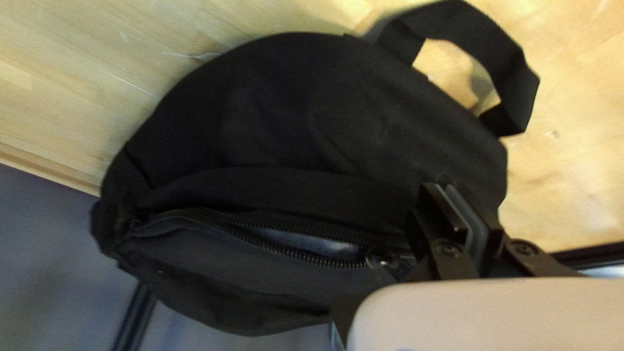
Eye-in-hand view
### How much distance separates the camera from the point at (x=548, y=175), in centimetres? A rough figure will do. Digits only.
31

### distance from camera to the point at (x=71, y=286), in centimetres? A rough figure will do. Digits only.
59

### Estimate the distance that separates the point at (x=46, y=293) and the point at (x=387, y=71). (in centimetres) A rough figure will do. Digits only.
66

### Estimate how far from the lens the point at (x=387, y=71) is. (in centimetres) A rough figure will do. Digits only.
20

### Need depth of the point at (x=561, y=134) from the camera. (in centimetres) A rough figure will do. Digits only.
26

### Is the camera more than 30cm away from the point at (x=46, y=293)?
Yep

